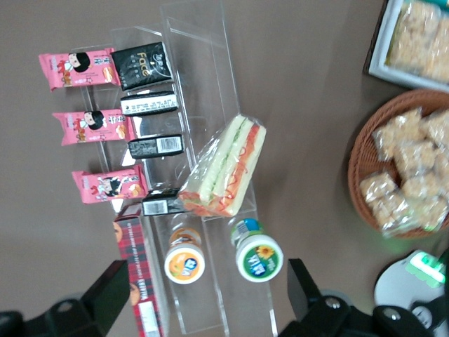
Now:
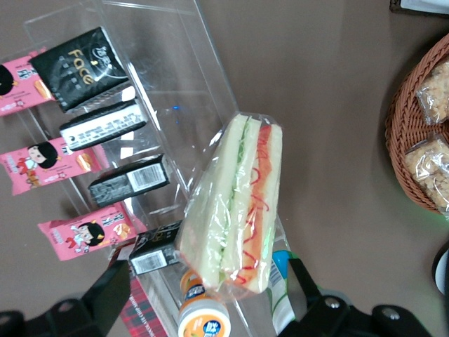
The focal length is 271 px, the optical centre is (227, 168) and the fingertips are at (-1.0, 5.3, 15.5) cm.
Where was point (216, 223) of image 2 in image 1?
[213, 168]
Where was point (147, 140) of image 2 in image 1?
[172, 124]
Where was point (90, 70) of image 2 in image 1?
[148, 67]
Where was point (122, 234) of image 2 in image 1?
[134, 192]
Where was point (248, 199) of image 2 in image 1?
[236, 162]
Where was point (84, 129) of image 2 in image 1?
[136, 103]
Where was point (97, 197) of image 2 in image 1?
[132, 151]
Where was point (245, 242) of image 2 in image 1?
[229, 185]
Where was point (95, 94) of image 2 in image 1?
[147, 83]
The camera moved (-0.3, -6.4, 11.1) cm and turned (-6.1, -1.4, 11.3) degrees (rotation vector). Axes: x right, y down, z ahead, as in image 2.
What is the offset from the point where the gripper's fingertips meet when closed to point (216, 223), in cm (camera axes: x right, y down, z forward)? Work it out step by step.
In image 1: (213, 168)
Lens distortion: small
Without the rotation = (213, 168) rotated by (6.1, 1.4, -11.3) degrees = (217, 141)
Parallax in y = 141 - 223 = -82 px
Pixels from centre = 141 - 168 = -27 px
Depth = (focal length * move down - pixels from centre * move ahead) / parallax = (271 * (-6.4) - (-27) * 11.1) / (-82) = (-1734.4 - (-299.7)) / (-82) = -1434.7 / (-82) = 17.5 cm
Right of the camera = (x - centre x) * depth / focal length = (216 - 227) * 17.5 / 271 = -0.7 cm
Down from the camera = (y - centre y) * depth / focal length = (223 - 168) * 17.5 / 271 = 3.6 cm
Offset = (right, down, depth) - fingertips = (-0.7, 3.6, 17.5) - (-1.0, 5.3, 15.5) = (0.3, -1.7, 2.0) cm
Is that point where the fingertips would close? no
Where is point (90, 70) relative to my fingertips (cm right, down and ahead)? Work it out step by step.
In image 1: (148, 67)
Lens distortion: small
Without the rotation = (148, 67) rotated by (6.1, 1.4, -11.3) degrees = (130, 52)
Parallax in x = 130 - 90 = 40 px
Pixels from centre = 130 - 227 = -97 px
Depth = (focal length * move right - pixels from centre * move ahead) / parallax = (271 * (-0.3) - (-97) * 11.1) / 40 = (-81.3 - (-1076.7)) / 40 = 995.4 / 40 = 24.9 cm
Right of the camera: about -12.7 cm
Down from the camera: about -9.2 cm
Offset = (right, down, depth) - fingertips = (-12.7, -9.2, 24.9) - (-1.0, 5.3, 15.5) = (-11.7, -14.5, 9.4) cm
Is that point where the fingertips would close? no
